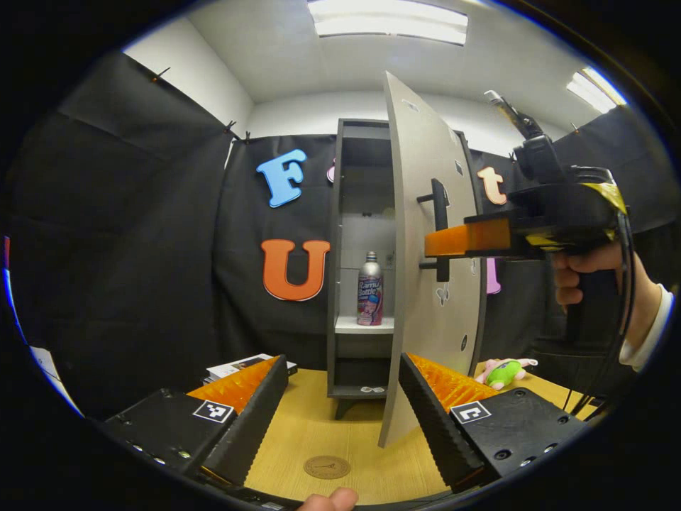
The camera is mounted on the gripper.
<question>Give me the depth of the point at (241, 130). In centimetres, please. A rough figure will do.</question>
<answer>162 centimeters, roughly.</answer>
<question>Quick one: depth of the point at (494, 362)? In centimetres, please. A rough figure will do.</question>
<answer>59 centimeters from the camera.</answer>
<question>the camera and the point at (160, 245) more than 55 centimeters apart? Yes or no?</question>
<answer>yes</answer>
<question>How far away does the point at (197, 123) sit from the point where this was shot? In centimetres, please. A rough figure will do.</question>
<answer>75 centimeters, roughly.</answer>
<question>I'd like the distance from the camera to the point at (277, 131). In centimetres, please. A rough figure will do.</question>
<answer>Estimated at 159 centimeters.</answer>
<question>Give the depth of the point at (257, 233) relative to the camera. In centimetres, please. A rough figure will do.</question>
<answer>Somewhere near 100 centimeters.</answer>
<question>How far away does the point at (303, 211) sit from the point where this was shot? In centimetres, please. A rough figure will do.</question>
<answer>101 centimeters.</answer>
